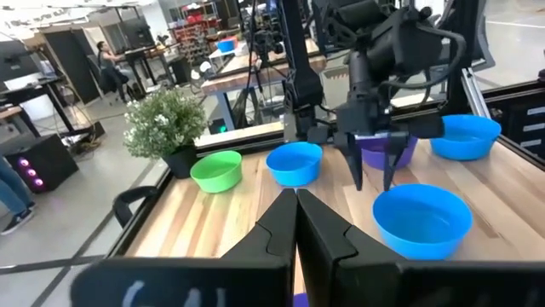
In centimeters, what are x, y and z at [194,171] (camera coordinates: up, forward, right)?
(-3.6, 62.8, -18.1)

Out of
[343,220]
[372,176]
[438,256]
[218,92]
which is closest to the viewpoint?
[343,220]

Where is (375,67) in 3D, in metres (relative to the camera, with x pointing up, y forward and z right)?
(0.119, 0.372, 0.136)

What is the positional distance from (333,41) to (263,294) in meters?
0.43

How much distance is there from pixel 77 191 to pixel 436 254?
137.79 inches

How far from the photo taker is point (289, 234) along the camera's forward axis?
0.224ft

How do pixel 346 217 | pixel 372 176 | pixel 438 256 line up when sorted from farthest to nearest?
pixel 372 176
pixel 346 217
pixel 438 256

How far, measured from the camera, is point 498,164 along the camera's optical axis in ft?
1.59

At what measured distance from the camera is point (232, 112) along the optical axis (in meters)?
1.94

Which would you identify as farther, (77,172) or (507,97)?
(77,172)

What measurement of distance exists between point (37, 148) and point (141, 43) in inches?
98.88

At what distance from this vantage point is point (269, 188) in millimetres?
583

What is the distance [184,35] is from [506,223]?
210.09 inches

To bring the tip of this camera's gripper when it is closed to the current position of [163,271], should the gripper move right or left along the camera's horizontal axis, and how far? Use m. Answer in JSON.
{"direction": "left", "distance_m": 0.024}

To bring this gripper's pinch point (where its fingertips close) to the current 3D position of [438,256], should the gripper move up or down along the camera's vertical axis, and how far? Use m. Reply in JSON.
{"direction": "down", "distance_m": 0.105}

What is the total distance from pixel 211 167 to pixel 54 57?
5.17 meters

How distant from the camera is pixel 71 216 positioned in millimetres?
2520

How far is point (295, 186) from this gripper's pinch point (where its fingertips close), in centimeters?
45.8

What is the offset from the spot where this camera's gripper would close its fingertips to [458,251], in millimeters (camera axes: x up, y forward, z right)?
(-106, 247, 231)

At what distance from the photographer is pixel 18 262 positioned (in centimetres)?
207.6

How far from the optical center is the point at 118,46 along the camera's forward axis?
15.162 feet

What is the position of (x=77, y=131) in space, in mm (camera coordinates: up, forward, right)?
(353, 4014, -2885)

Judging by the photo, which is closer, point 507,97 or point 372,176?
point 372,176

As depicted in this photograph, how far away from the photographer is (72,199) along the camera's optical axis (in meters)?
2.81

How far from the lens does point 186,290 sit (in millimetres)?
35

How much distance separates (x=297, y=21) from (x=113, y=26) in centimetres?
509.7

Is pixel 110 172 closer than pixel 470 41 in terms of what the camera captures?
No
